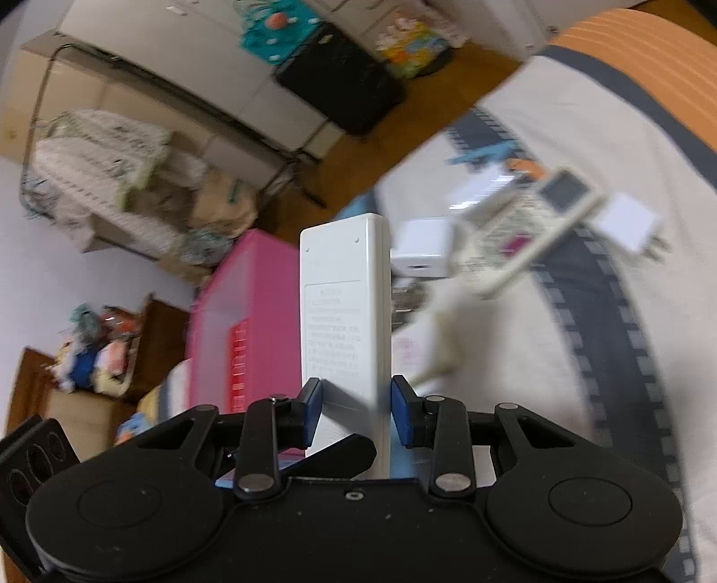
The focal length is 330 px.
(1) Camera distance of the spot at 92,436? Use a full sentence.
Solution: The distance between the lens and the spot at 92,436 is 96.2 centimeters.
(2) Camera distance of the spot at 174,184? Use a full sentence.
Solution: The distance between the lens and the spot at 174,184 is 154.0 centimeters.
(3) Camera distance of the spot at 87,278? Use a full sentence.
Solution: The distance between the lens and the spot at 87,278 is 135.4 centimeters.
